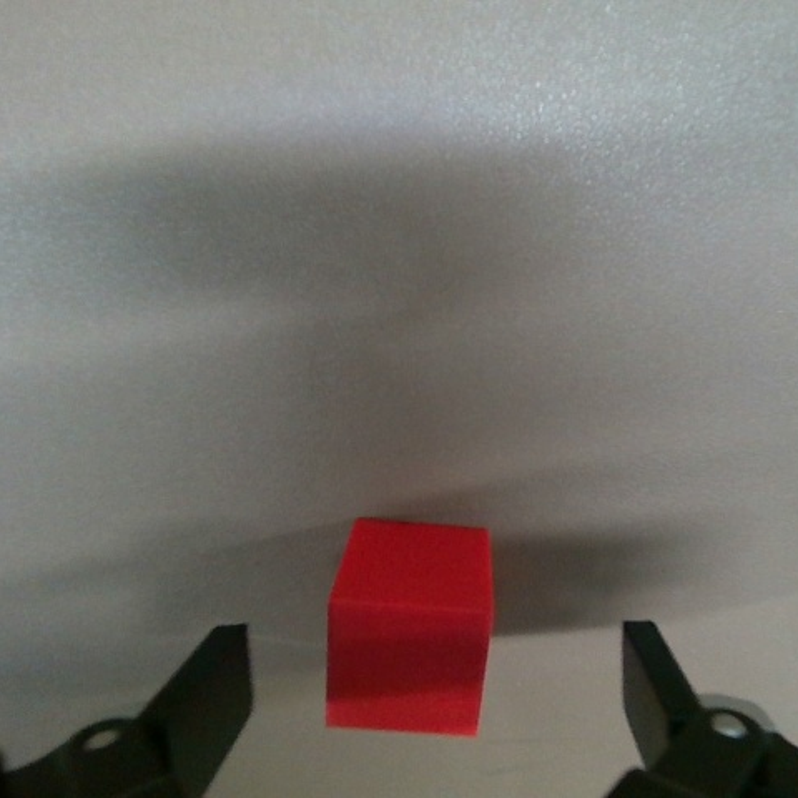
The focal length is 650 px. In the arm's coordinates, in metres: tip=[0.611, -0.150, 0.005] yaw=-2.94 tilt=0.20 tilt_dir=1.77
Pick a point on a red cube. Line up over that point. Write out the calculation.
Red cube: at (409, 624)
Going straight down, the gripper lands at: (437, 635)
Error right in the image ≈ -0.004 m
Error up in the image ≈ 0.018 m
Image right, in the arm's axes = (cos(yaw), sin(yaw)) = (cos(-2.94), sin(-2.94)) = (-0.980, -0.200)
Image up, in the arm's axes = (-sin(yaw), cos(yaw)) = (0.200, -0.980)
Move = error right × image right + error up × image up = -0.004 × (-0.980, -0.200) + 0.018 × (0.200, -0.980) = (0.008, -0.017) m
New position = tip + move = (0.611, -0.150) + (0.008, -0.017) = (0.619, -0.167) m
Distance to move = √(0.008² + (-0.017)²) = 0.019 m
Lined up before moving (within 0.02 m)? 0.019 < 0.02, so yes
